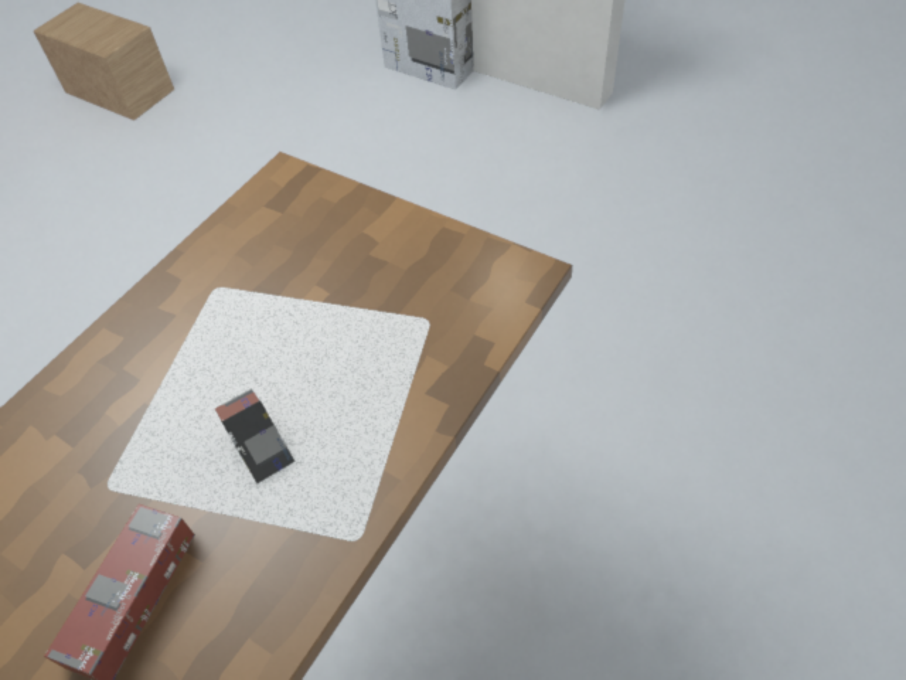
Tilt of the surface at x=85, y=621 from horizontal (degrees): 0°
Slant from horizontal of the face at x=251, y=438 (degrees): 38°
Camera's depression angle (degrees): 53°
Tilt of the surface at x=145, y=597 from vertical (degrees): 1°
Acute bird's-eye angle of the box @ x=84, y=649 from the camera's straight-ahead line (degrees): 23°
